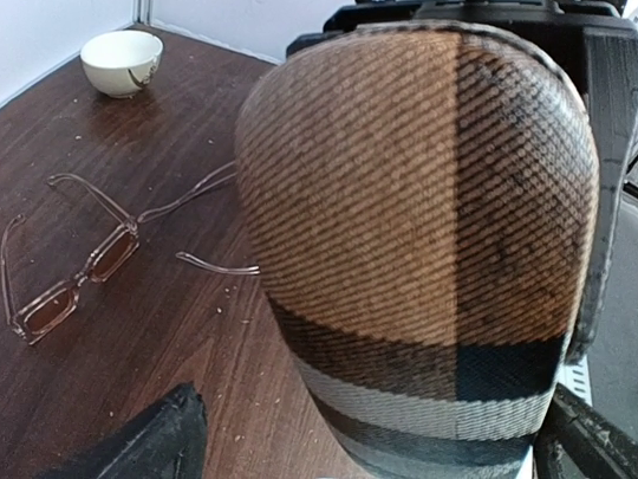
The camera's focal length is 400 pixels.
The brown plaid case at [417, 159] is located seven centimetres from the end effector's fingertips.
